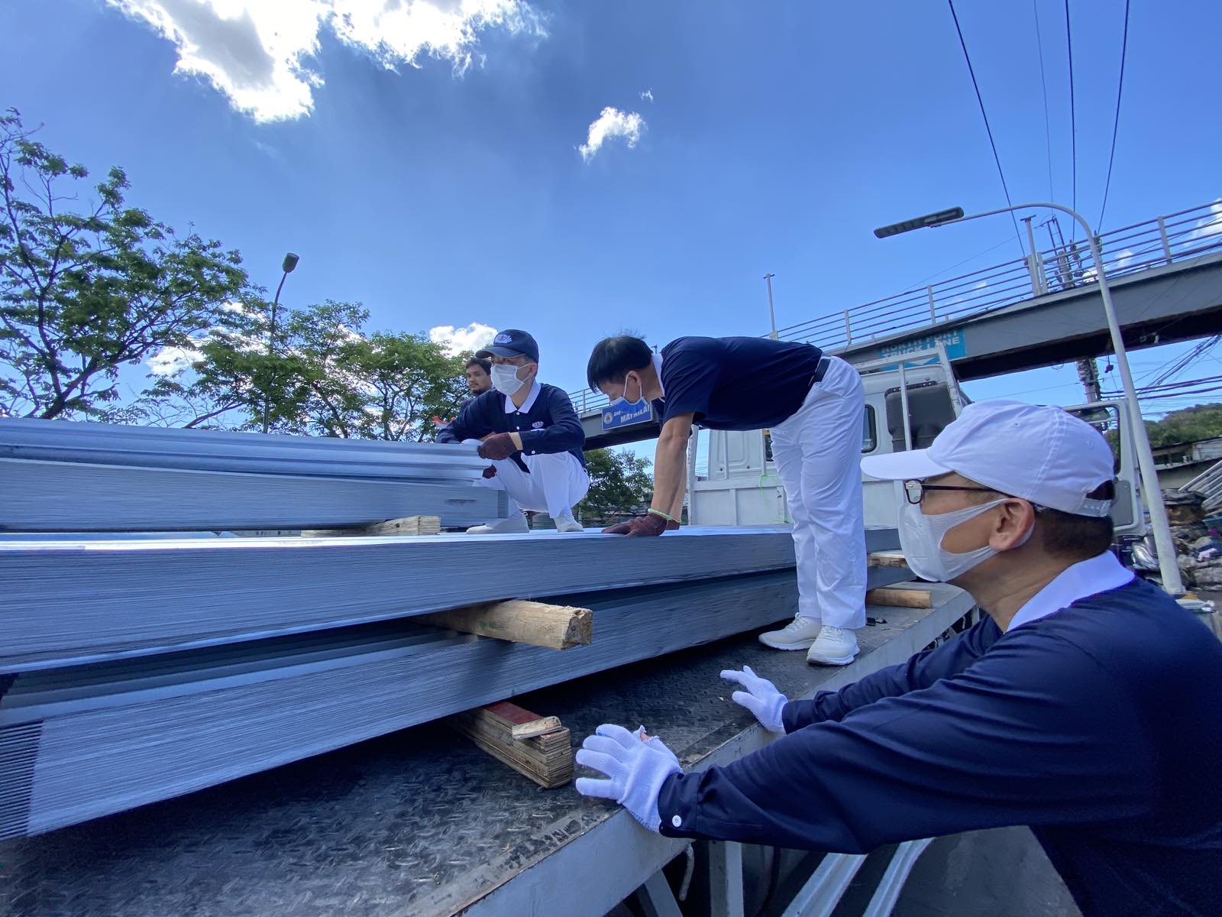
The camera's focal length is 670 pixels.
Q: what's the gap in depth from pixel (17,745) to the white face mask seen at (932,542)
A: 0.251 m
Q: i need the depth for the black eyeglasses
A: 0.761 m
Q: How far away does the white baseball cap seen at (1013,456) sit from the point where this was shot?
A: 0.664 m
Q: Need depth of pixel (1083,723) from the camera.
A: 0.534 m
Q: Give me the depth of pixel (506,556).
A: 0.775 m
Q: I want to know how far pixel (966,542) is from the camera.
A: 0.713 m
